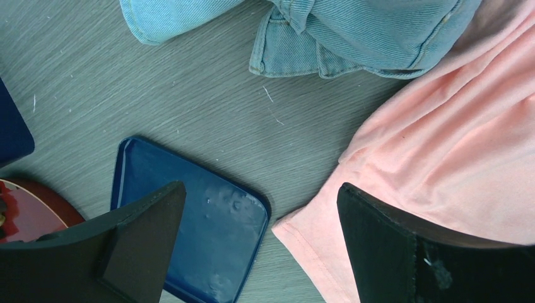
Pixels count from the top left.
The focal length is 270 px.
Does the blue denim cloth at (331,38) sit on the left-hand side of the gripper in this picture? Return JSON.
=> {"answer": false}
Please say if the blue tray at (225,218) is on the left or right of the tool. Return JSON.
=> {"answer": "left"}
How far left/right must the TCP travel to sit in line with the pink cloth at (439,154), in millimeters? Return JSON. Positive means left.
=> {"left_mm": -133}
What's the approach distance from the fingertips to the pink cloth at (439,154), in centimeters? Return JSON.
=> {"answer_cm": 4.6}
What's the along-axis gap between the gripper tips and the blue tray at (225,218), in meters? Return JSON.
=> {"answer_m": 0.053}
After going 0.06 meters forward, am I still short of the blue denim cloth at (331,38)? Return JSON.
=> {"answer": true}
